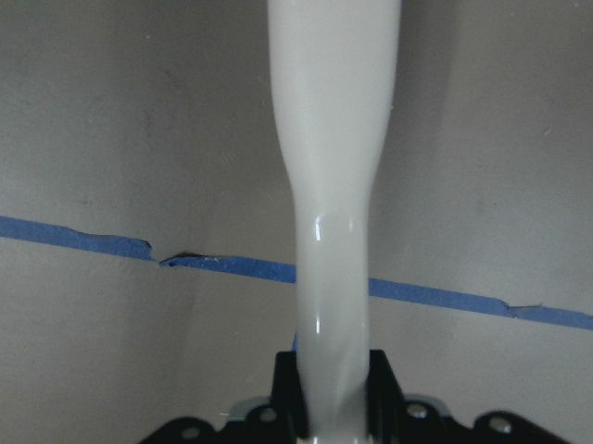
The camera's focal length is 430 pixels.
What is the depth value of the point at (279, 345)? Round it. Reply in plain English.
In camera coordinates, the point at (279, 345) has a depth of 23 centimetres.
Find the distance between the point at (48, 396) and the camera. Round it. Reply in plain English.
The point at (48, 396) has a depth from the camera of 22 centimetres.
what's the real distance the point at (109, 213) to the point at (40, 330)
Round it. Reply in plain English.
Between the point at (109, 213) and the point at (40, 330), the distance is 7 centimetres.
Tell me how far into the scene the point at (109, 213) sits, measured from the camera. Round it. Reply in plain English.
From the viewpoint of this photo, the point at (109, 213) is 20 centimetres away.
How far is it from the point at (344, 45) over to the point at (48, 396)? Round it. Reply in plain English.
The direct distance between the point at (344, 45) and the point at (48, 396) works out to 23 centimetres.
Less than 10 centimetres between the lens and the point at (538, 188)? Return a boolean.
False
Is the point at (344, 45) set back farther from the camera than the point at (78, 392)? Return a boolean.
False
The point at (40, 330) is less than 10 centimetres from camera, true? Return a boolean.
False
